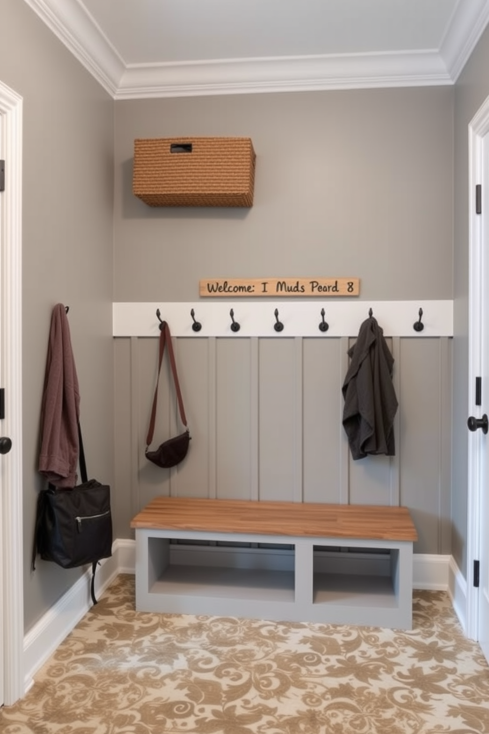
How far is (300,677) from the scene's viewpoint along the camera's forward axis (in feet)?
6.69

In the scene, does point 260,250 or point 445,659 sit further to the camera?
point 260,250

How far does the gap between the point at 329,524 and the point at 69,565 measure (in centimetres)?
109

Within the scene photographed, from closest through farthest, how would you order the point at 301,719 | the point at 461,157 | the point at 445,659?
the point at 301,719, the point at 445,659, the point at 461,157

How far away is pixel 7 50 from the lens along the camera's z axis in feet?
6.14

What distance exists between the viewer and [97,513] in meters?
2.24

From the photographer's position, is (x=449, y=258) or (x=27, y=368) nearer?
(x=27, y=368)

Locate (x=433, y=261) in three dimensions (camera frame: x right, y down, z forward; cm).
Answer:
(90, -51, 272)

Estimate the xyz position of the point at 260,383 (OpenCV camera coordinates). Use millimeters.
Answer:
(77, 82, 2824)

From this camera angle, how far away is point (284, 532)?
7.95 feet

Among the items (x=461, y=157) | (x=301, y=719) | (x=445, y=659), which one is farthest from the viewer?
(x=461, y=157)

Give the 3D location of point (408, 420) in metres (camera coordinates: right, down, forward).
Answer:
(0.79, 0.26, 2.74)

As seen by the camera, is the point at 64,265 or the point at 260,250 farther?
the point at 260,250

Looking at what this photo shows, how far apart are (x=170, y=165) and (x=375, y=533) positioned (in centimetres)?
188

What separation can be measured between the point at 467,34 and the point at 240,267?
1357mm

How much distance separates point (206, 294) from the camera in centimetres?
283

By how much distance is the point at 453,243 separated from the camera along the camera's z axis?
2.69 metres

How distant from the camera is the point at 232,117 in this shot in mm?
2801

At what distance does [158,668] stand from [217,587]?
1.85ft

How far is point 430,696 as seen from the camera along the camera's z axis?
1932 millimetres

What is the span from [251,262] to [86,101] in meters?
1.03

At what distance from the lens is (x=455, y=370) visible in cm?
264

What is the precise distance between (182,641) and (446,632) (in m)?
1.09
